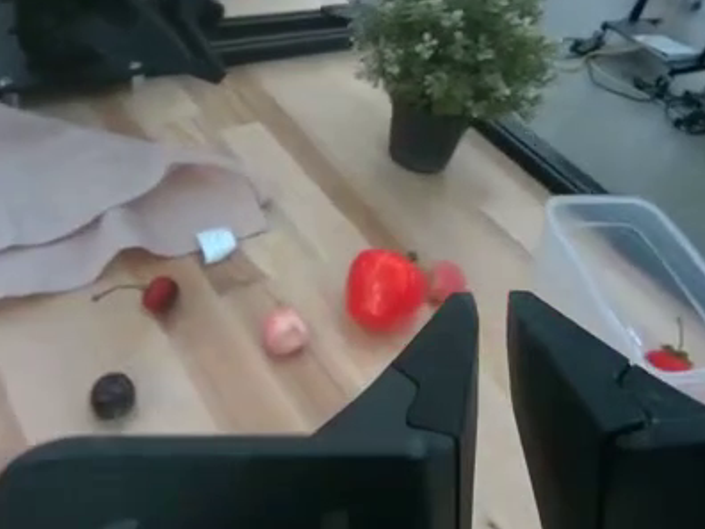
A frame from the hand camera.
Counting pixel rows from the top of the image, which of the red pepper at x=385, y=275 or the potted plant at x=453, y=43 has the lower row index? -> the potted plant
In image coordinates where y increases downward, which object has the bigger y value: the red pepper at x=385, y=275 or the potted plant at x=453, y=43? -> the red pepper
